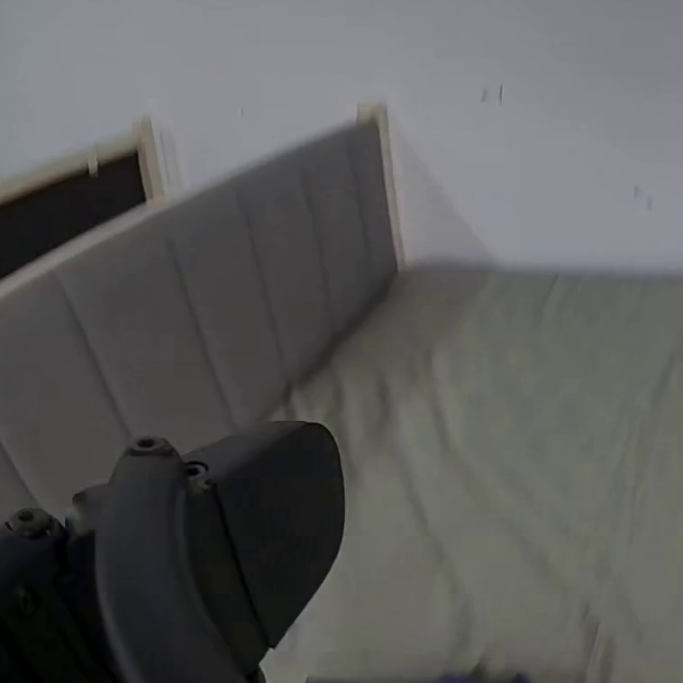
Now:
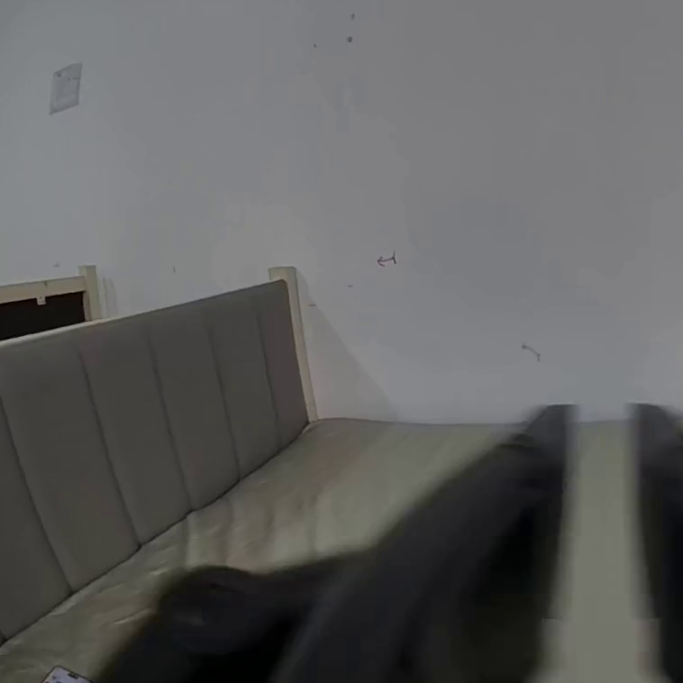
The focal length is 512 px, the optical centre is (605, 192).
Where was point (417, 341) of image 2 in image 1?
[521, 183]
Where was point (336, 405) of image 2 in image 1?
[425, 245]
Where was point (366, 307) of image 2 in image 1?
[465, 146]
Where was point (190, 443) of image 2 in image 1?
[289, 313]
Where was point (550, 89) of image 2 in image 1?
out of view
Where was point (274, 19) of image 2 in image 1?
out of view
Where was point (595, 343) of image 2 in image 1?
out of view
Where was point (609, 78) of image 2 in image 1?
out of view
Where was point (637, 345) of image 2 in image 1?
out of view
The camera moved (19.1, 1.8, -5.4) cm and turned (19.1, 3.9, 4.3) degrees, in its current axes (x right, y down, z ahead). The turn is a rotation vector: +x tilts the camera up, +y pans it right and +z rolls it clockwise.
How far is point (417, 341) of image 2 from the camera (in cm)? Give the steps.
In image 1: (521, 183)
Lens distortion: too large to triangulate
Estimated depth: about 113.5 cm
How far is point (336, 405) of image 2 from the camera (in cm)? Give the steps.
In image 1: (425, 245)
Lens distortion: too large to triangulate
Estimated depth: about 112.3 cm
